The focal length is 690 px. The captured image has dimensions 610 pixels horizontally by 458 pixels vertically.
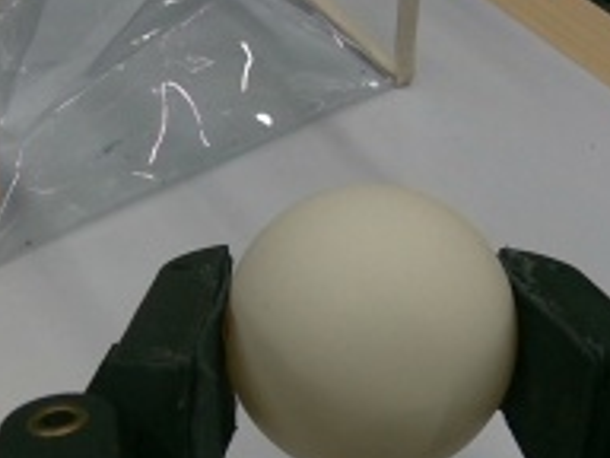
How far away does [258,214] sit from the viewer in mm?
311

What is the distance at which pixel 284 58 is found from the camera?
0.383 meters

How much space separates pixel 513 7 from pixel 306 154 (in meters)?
0.225

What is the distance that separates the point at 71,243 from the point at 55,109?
83mm

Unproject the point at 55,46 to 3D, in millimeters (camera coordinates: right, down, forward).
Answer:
(-132, -96, 370)

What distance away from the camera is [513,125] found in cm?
36.6

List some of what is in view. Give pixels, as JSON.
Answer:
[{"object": "smooth cream-white ball", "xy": [370, 329]}]

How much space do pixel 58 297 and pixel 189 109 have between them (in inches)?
4.81

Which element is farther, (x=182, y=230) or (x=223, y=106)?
(x=223, y=106)

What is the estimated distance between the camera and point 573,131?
368 mm

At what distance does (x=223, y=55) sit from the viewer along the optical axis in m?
0.379

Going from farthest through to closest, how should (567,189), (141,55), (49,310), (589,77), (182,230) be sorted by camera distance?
(589,77) → (141,55) → (567,189) → (182,230) → (49,310)

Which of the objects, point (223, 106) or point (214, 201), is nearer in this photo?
point (214, 201)

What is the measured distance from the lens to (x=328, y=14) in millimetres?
404

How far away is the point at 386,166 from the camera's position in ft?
1.107

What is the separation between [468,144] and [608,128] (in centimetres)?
8.2

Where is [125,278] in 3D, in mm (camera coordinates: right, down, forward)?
(-73, 20, 282)

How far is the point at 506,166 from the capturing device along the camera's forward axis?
345 mm
